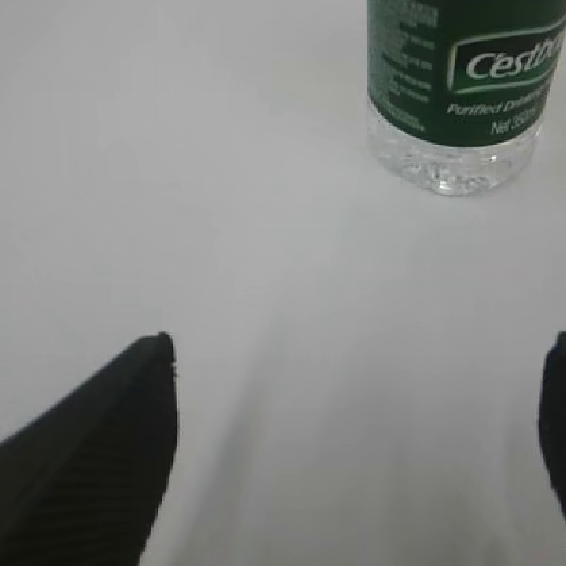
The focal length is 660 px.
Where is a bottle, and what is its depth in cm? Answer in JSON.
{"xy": [477, 53], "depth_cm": 17.4}
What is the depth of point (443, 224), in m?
0.214
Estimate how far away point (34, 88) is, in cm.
26.1
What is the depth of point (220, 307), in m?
0.196
